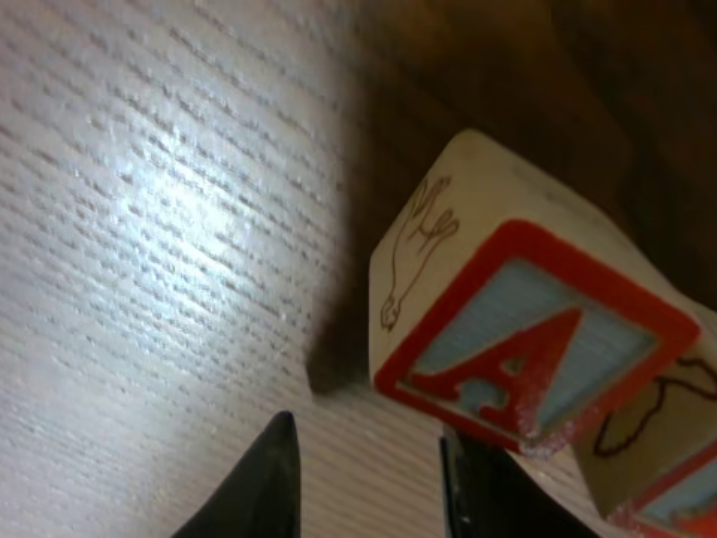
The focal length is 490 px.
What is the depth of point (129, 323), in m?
0.095
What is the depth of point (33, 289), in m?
0.091
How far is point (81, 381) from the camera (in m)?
0.104
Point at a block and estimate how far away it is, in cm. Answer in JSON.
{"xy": [531, 322], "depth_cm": 5.5}
